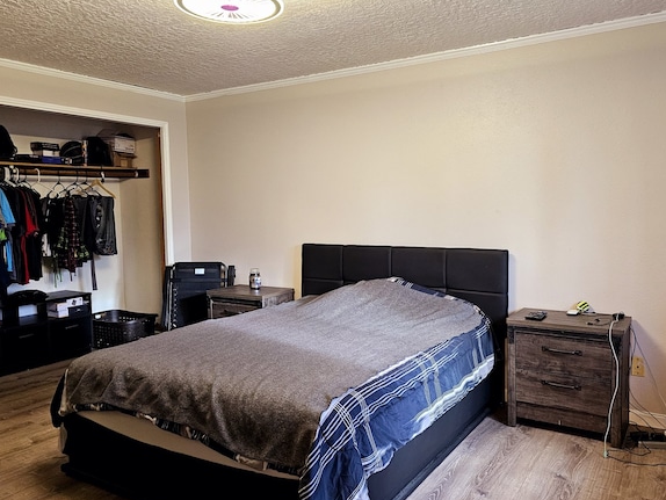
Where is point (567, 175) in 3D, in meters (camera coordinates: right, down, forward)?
(1.44, -0.45, 3.32)

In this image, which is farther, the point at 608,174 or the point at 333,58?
the point at 333,58

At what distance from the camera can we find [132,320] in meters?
4.86

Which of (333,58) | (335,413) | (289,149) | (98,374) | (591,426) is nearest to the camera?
(335,413)

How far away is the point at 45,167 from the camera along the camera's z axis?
4598 mm

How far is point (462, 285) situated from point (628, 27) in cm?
179

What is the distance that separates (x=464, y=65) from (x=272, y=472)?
9.47 ft

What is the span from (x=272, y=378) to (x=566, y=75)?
8.36 ft

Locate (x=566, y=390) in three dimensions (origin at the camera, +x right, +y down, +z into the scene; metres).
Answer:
(1.31, 0.79, 3.02)

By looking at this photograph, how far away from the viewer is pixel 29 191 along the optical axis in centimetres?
444

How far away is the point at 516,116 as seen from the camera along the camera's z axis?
3471mm

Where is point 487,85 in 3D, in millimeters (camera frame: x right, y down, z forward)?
(1017, -1081, 3565)

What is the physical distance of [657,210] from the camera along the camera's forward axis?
10.1ft

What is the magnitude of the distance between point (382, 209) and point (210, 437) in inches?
94.6

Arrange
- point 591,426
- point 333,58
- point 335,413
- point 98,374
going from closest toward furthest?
point 335,413 → point 98,374 → point 591,426 → point 333,58

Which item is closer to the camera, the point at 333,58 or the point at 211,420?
the point at 211,420

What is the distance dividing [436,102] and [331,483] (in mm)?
2751

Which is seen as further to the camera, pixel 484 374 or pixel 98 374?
pixel 484 374

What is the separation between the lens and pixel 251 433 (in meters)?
1.97

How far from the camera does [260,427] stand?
77.1 inches

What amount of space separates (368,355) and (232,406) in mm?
744

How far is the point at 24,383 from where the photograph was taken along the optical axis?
4.09 metres

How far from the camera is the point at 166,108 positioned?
4.95 meters
